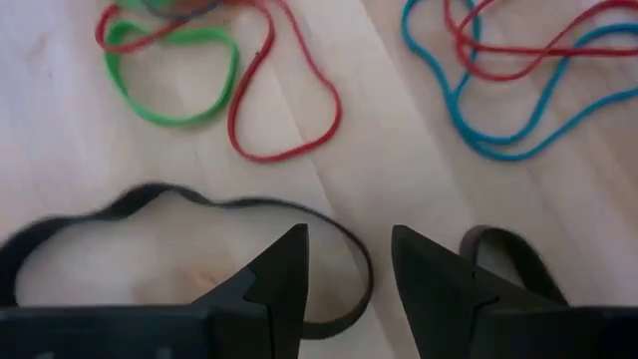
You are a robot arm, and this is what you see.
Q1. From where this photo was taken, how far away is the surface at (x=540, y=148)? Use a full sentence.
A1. In this image, the depth of the surface at (x=540, y=148) is roughly 4.7 in.

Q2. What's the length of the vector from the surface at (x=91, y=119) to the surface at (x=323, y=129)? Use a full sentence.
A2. The straight-line distance between the surface at (x=91, y=119) and the surface at (x=323, y=129) is 4.1 in.

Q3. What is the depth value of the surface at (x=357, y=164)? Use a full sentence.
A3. The surface at (x=357, y=164) has a depth from the camera of 5.0 in.

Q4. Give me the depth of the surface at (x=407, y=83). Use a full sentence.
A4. The surface at (x=407, y=83) appears at a camera distance of 5.1 in.

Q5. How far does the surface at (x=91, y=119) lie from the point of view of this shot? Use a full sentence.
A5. The range from the camera to the surface at (x=91, y=119) is 5.6 in.

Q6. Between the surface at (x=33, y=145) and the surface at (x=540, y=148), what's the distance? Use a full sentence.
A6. The segment joining the surface at (x=33, y=145) and the surface at (x=540, y=148) has a length of 8.4 in.

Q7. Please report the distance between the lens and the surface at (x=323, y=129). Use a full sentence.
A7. Measured from the camera, the surface at (x=323, y=129) is 5.1 in away.

